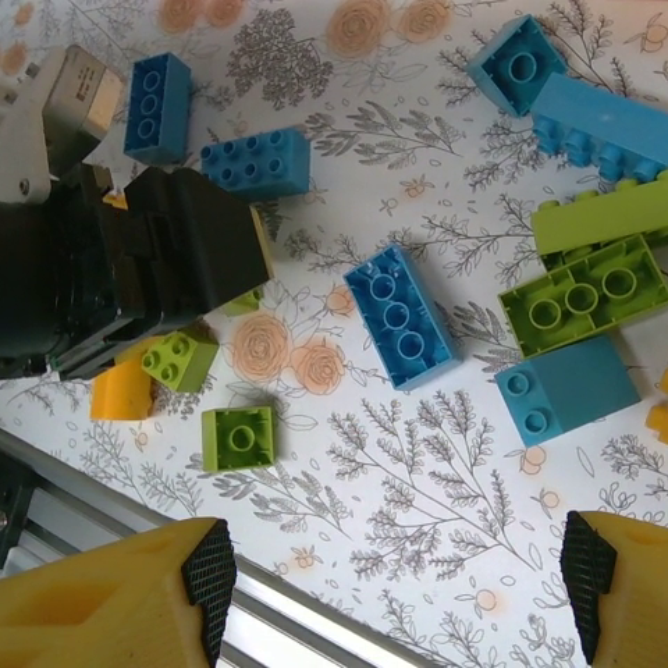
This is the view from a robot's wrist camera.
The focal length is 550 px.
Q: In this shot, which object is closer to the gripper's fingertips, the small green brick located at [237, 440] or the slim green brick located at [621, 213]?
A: the slim green brick
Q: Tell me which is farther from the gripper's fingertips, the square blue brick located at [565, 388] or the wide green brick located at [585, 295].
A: the wide green brick
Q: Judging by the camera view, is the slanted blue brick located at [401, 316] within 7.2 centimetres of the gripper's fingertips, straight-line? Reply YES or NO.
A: NO
